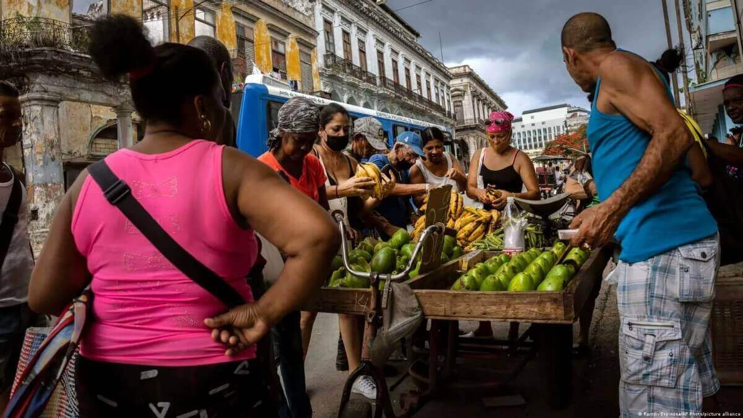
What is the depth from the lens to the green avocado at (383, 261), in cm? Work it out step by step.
Edge pixels: (384, 247), (384, 273)
True size across the line of sight ≈ 15.2 cm
Size in pixels = 273 - 247 = 26 px
Focal length ≈ 480 px
Distance from the camera = focal length * true size / size in pixels = 480 * 15.2 / 26 = 280.6 cm
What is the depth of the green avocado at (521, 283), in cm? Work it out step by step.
Edge pixels: (508, 286), (535, 286)
True size across the line of sight ≈ 13.5 cm
Size in pixels = 535 - 508 = 27 px
Distance from the camera = focal length * true size / size in pixels = 480 * 13.5 / 27 = 240.0 cm
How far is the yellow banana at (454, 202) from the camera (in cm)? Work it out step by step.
Edge pixels: (454, 189), (451, 216)
True size across the line of sight ≈ 23.2 cm
Size in pixels = sqrt((454 - 451)^2 + (216 - 189)^2) = 27 px
Distance from the camera = focal length * true size / size in pixels = 480 * 23.2 / 27 = 412.4 cm
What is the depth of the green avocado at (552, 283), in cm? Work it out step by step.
Edge pixels: (538, 284), (564, 284)
True size across the line of sight ≈ 12.0 cm
Size in pixels = 564 - 538 = 26 px
Distance from the camera = focal length * true size / size in pixels = 480 * 12.0 / 26 = 221.5 cm
